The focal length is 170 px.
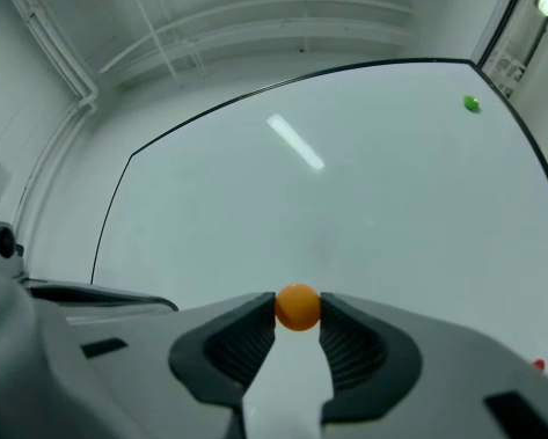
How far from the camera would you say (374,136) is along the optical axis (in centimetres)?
20.1

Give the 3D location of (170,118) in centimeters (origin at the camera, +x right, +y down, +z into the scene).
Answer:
(-94.0, -86.1, 131.8)

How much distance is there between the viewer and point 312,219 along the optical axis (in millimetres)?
206

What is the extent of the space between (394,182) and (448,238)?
0.09 m

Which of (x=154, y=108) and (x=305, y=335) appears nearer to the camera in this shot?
(x=305, y=335)

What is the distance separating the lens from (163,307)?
94 millimetres

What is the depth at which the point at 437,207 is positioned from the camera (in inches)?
5.61

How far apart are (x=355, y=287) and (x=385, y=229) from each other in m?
0.07

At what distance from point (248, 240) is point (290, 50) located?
2.24m

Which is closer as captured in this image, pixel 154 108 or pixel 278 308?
pixel 278 308

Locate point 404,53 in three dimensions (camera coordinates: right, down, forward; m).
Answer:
(1.262, -1.657, 0.997)

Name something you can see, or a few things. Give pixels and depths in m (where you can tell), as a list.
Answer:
- orange magnet (298, 308): 0.109 m
- whiteboard (367, 197): 0.183 m
- red magnet (538, 364)
- green magnet (469, 104)

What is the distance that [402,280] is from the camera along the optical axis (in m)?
0.14

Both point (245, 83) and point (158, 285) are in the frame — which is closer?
point (158, 285)

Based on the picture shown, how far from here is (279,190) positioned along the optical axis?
0.24 m

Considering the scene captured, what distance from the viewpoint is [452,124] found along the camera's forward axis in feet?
0.49

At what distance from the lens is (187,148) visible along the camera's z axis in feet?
1.34

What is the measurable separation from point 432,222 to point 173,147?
0.59 m
